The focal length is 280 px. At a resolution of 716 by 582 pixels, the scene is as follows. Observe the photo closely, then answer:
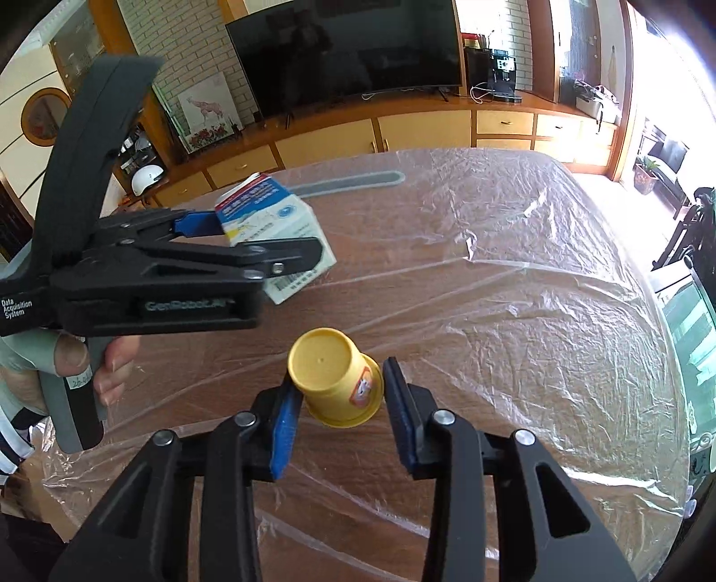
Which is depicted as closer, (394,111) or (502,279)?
(502,279)

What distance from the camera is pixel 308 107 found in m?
1.409

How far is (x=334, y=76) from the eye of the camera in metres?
1.180

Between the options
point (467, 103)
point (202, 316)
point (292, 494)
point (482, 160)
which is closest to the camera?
point (202, 316)

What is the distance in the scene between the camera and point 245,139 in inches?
55.07

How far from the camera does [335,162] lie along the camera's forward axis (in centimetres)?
30.4

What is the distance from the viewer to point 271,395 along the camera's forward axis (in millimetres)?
91

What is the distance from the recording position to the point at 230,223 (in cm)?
15.0

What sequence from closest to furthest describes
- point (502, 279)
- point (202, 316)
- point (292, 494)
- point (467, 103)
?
point (202, 316)
point (292, 494)
point (502, 279)
point (467, 103)

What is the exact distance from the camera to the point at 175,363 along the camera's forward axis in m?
0.185

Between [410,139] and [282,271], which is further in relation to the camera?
[410,139]

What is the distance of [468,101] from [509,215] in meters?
1.567

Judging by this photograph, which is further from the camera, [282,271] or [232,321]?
[282,271]

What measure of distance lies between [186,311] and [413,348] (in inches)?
4.68

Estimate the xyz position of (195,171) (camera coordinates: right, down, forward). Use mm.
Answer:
(-926, -814, 1392)

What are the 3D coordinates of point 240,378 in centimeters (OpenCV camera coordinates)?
(-6.8, 4.9, 16.6)

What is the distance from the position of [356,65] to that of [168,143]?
140.8 cm

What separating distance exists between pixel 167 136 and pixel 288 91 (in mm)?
995

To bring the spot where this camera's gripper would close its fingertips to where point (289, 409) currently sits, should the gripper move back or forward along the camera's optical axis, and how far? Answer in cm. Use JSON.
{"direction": "back", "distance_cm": 4.2}

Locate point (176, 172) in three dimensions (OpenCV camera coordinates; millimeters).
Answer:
(-1127, -877, 1456)

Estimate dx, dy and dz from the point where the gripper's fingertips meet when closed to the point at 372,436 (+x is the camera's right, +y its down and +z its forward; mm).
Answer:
(13, 32, 1)

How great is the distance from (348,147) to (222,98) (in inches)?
40.59

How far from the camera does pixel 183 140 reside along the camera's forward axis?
1.440m

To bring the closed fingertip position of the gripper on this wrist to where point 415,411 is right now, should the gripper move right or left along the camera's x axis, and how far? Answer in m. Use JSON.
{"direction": "right", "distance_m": 0.021}

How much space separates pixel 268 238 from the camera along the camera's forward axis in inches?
5.31

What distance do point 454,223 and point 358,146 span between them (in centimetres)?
142.4

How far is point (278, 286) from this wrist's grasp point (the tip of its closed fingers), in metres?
0.067
